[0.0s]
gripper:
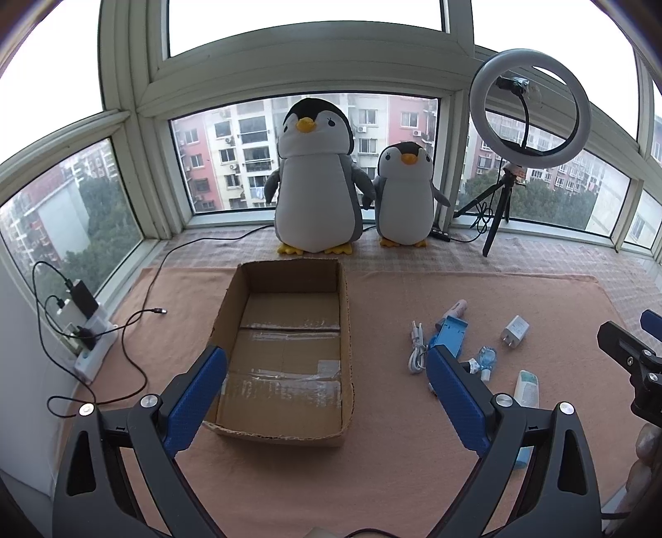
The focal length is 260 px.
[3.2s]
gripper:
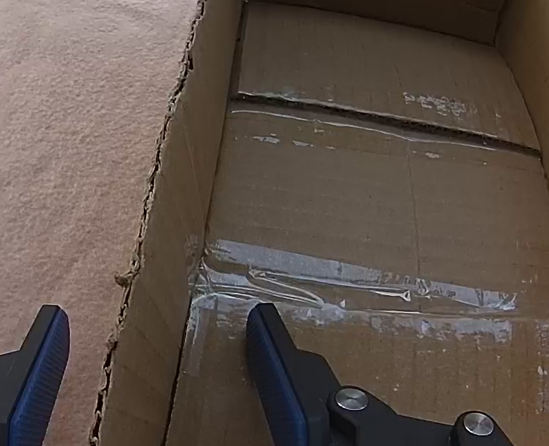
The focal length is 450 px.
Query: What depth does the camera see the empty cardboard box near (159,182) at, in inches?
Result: approx. 3.6in
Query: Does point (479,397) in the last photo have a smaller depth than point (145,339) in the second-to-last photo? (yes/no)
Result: yes
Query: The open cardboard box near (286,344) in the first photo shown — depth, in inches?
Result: approx. 13.7in
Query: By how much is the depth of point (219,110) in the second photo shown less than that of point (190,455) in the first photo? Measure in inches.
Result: 2.5in
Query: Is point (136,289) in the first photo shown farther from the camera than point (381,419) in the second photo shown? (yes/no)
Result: yes
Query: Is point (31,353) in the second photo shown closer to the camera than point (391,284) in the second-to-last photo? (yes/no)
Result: yes
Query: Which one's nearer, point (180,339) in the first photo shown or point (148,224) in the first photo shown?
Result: point (180,339) in the first photo shown
